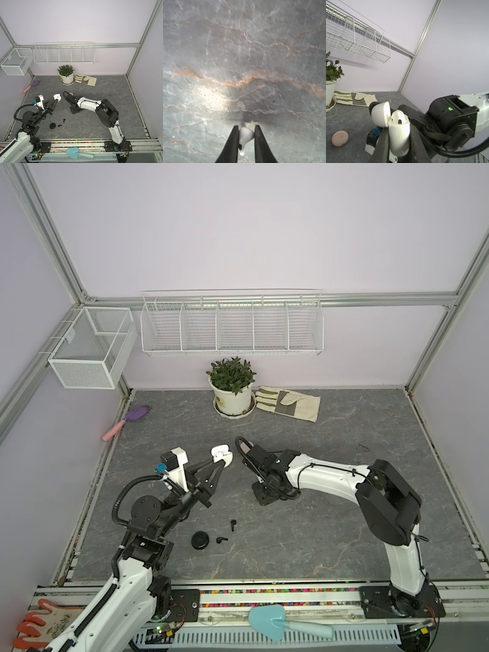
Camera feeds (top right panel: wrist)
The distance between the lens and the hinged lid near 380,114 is 0.083 meters.
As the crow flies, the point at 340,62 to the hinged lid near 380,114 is 0.554 meters.
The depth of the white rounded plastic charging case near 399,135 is 0.078 meters.
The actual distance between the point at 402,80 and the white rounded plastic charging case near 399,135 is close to 0.936 meters.
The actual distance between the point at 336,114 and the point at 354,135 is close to 0.129 meters.
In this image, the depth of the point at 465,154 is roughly 0.167 meters.
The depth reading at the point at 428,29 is 0.906 meters.
